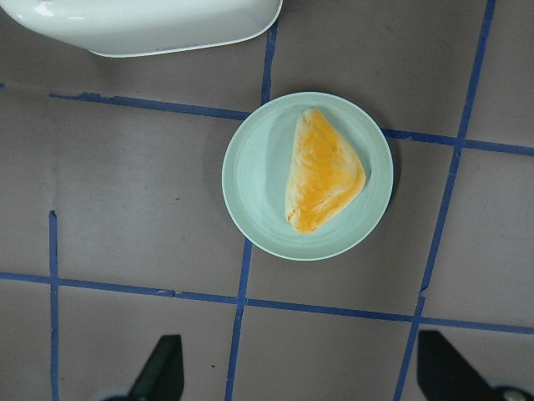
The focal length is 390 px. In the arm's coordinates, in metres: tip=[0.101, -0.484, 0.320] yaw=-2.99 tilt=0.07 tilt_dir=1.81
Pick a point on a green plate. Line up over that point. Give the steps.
Green plate: at (249, 209)
Going straight down, the gripper lands at: (277, 200)
Offset right in the image ≈ -0.034 m
Offset up in the image ≈ -0.009 m
Image right, in the arm's axes = (cos(yaw), sin(yaw)) = (cos(-2.99), sin(-2.99)) = (-0.989, -0.151)
Image up, in the arm's axes = (-sin(yaw), cos(yaw)) = (0.151, -0.989)
Move = offset right * image right + offset up * image up = -0.034 * (-0.989, -0.151) + (-0.009) * (0.151, -0.989) = (0.032, 0.014) m
Target = tip + move = (0.101, -0.484) + (0.032, 0.014) = (0.133, -0.470) m
Length of the move = sqrt(0.032^2 + 0.014^2) = 0.035 m
Lined up before the move (within 0.02 m)? 0.035 >= 0.02, so no
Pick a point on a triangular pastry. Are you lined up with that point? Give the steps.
Triangular pastry: at (322, 171)
Going straight down, the gripper lands at: (277, 200)
Offset right in the image ≈ 0.049 m
Offset up in the image ≈ 0.038 m
Image right, in the arm's axes = (cos(yaw), sin(yaw)) = (cos(-2.99), sin(-2.99)) = (-0.989, -0.151)
Image up, in the arm's axes = (-sin(yaw), cos(yaw)) = (0.151, -0.989)
Move = offset right * image right + offset up * image up = 0.049 * (-0.989, -0.151) + 0.038 * (0.151, -0.989) = (-0.043, -0.045) m
Target = tip + move = (0.101, -0.484) + (-0.043, -0.045) = (0.058, -0.529) m
Length of the move = sqrt((-0.043)^2 + (-0.045)^2) = 0.062 m
Lined up (within 0.02 m)? 0.062 >= 0.02, so no
